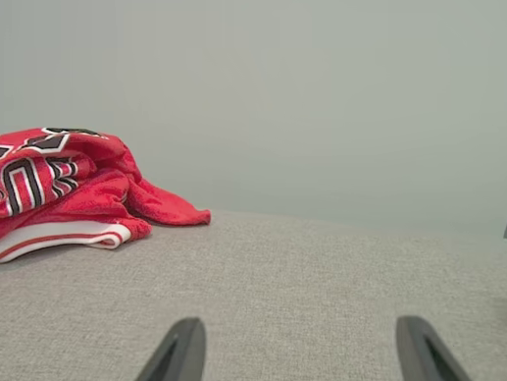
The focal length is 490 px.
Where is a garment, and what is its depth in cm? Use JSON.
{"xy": [39, 189], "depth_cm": 32.0}
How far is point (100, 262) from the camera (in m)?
0.342
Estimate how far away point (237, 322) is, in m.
0.287
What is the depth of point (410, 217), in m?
0.738
